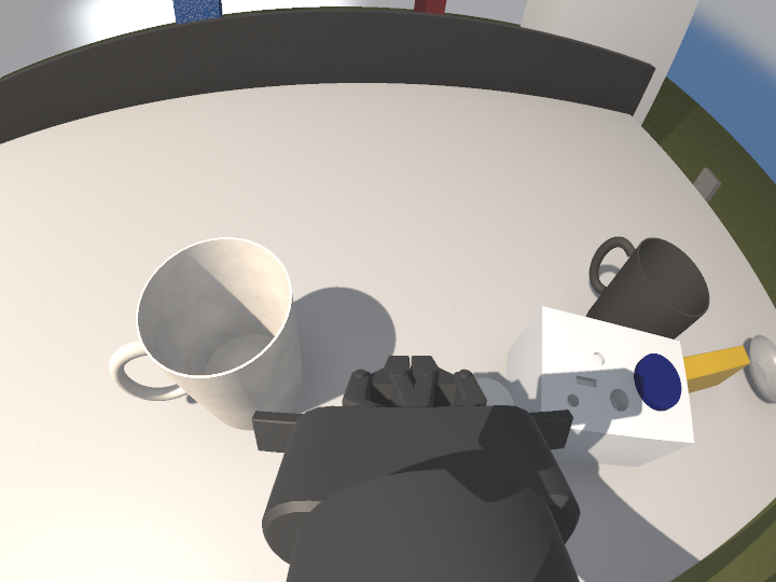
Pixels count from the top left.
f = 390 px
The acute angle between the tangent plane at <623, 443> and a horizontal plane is 90°.
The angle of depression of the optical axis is 54°.
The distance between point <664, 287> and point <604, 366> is 15.2 centimetres.
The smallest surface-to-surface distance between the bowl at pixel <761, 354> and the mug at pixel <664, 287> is 15.7 centimetres.
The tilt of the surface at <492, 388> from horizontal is 0°.
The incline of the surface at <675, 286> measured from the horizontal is 89°.
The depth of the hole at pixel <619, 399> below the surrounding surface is 1.4 centimetres.
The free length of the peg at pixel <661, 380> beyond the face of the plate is 0.6 centimetres.
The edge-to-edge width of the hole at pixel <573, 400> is 0.9 centimetres.
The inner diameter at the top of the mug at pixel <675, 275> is 8.0 centimetres.
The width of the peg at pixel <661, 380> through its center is 4.4 centimetres.
